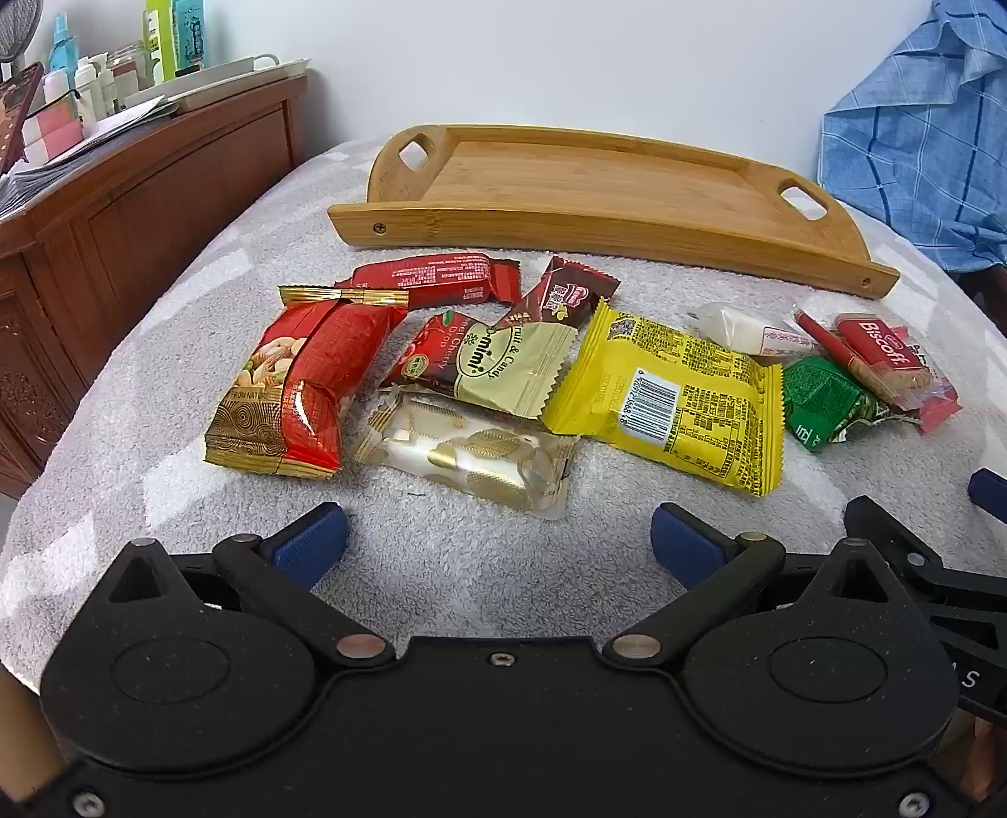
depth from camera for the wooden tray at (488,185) Roughly 32.9 cm from the viewpoint.
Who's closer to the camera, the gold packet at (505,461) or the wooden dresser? The gold packet is the nearer one.
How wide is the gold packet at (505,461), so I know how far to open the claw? Somewhere near 2.7 cm.
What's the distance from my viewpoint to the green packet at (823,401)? Its depth is about 16.0 cm.
